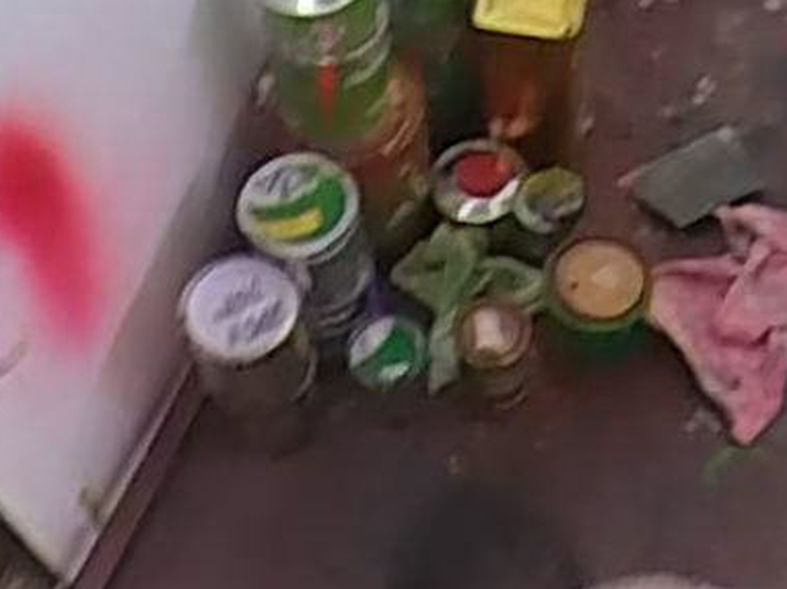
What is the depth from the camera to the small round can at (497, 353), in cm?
135.4
